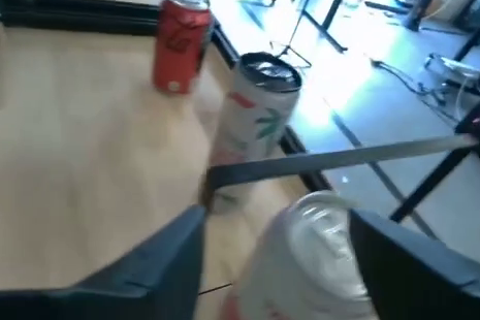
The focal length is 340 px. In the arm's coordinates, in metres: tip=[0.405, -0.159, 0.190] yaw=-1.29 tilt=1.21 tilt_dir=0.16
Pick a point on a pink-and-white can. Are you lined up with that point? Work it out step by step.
Pink-and-white can: pixel (315, 249)
Going straight down, the gripper lands: below the image
Error right in the image ≈ 0.026 m
Error up in the image ≈ 0.013 m
Image right, in the arm's axes = (cos(yaw), sin(yaw)) = (cos(-1.29), sin(-1.29)) = (0.277, -0.961)
Image up, in the arm's axes = (-sin(yaw), cos(yaw)) = (0.961, 0.277)
Move = error right * image right + error up * image up = 0.026 * (0.277, -0.961) + 0.013 * (0.961, 0.277) = (0.020, -0.021) m
New position = tip + move = (0.405, -0.159) + (0.020, -0.021) = (0.425, -0.180) m
Distance to move = sqrt(0.020^2 + (-0.021)^2) = 0.029 m
Lined up (within 0.02 m)? 0.029 >= 0.02, so no
